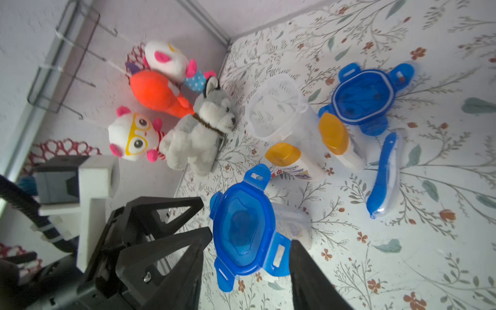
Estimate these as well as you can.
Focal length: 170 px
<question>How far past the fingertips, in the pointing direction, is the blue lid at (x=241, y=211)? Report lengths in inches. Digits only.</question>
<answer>3.1</answer>
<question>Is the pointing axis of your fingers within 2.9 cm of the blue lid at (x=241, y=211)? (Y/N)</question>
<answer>N</answer>
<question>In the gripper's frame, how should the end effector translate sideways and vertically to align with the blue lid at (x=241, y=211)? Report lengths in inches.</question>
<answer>left 0.2, down 2.0</answer>
